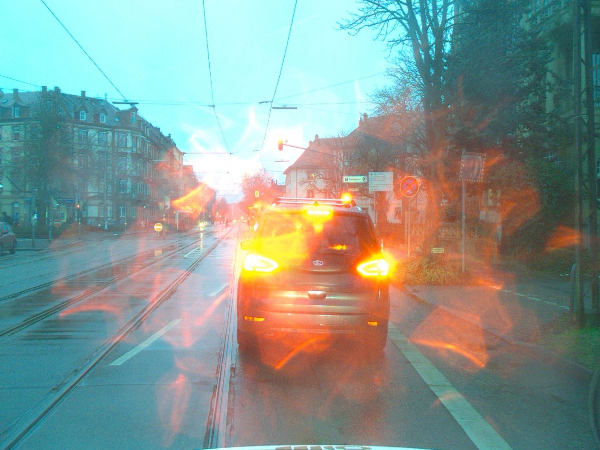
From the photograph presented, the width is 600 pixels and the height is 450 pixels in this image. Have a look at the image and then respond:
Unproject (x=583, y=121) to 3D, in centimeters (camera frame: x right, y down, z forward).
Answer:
(378, -132, 812)

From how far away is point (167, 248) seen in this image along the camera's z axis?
158 feet

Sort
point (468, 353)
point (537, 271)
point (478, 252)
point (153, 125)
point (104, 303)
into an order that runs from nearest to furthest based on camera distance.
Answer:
1. point (468, 353)
2. point (104, 303)
3. point (537, 271)
4. point (478, 252)
5. point (153, 125)

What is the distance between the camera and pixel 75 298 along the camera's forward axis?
479 inches

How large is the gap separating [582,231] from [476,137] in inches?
518

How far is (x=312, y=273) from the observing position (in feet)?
21.8

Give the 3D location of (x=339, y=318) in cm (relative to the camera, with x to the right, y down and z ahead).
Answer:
(44, 98, 666)

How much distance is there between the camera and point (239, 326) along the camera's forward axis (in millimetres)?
6662

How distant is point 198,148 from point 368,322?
143ft

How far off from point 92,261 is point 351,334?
63.6 ft

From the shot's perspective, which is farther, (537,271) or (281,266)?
(537,271)

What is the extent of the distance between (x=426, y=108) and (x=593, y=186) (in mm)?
8265

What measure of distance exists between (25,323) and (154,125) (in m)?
40.0

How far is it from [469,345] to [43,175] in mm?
61822

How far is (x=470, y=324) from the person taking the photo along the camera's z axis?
9894 mm

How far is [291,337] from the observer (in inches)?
258

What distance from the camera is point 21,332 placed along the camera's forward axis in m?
8.54

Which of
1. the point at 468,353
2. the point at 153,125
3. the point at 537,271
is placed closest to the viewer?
the point at 468,353

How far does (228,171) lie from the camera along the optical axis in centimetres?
4885

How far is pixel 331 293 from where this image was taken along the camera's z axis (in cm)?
667

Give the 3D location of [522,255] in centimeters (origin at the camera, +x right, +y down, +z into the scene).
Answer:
(676, 90, 1847)

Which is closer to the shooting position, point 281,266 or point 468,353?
point 281,266

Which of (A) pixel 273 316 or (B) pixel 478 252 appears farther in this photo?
(B) pixel 478 252
